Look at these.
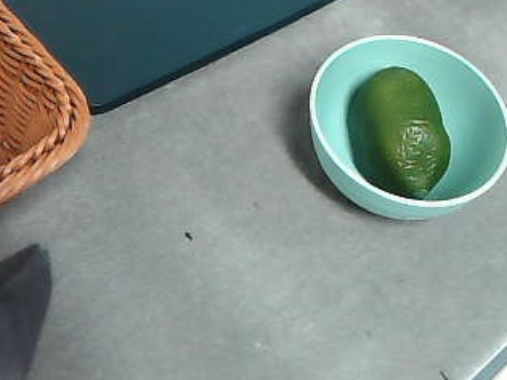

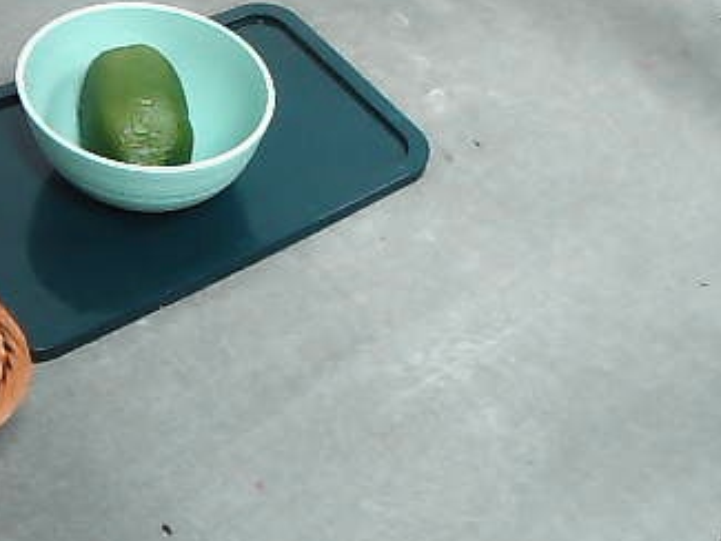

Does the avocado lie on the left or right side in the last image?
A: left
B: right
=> A
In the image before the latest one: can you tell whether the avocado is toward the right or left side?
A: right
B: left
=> A
